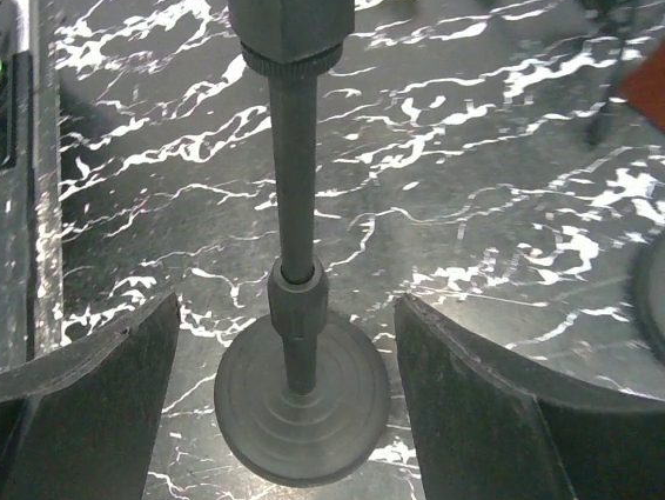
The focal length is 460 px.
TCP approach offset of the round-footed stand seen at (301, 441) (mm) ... 8
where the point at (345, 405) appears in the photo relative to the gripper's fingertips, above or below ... below
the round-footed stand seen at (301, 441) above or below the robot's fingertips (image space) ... below
